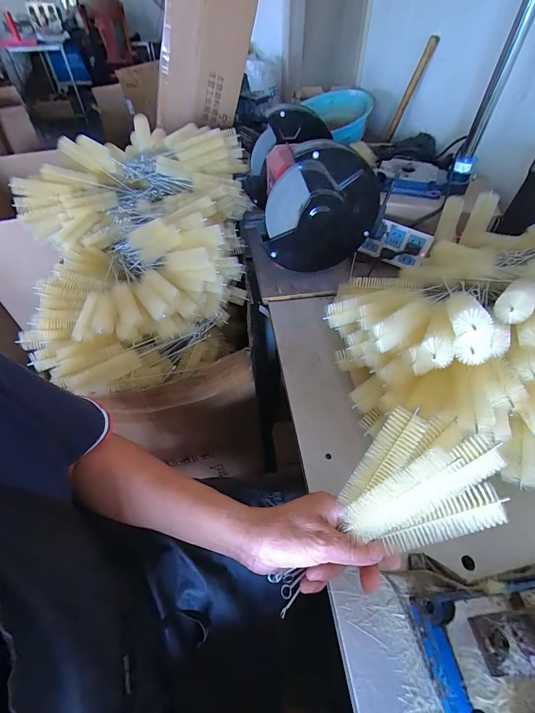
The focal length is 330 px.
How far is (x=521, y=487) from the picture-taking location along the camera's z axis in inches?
14.39

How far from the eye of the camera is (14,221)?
98.7 cm

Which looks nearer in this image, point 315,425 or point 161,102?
point 315,425

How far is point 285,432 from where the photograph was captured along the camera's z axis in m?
0.96

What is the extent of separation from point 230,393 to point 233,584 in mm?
334

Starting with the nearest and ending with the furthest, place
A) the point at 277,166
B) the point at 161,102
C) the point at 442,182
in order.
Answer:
the point at 277,166 < the point at 442,182 < the point at 161,102

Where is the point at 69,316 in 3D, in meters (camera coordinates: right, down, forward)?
(-0.359, -0.072, 0.603)

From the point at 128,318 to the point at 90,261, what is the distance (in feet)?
0.85

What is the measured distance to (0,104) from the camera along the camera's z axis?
1901 mm

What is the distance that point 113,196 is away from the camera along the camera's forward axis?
795mm

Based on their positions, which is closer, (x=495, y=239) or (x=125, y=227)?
(x=495, y=239)

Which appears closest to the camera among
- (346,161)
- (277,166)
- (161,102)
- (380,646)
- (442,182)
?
(380,646)

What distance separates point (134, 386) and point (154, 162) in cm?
51.5

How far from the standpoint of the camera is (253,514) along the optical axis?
32.3cm

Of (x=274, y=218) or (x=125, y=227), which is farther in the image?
(x=125, y=227)

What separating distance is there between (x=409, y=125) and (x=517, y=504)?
4.255ft

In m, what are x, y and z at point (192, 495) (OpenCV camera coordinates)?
(-0.077, 0.143, 0.342)

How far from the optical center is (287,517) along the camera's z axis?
0.31 metres

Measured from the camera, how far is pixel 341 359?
520mm

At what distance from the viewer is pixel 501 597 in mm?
312

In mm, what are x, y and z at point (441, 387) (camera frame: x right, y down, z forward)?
(205, 36, 392)

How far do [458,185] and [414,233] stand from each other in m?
0.21

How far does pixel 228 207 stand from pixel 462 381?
0.60m
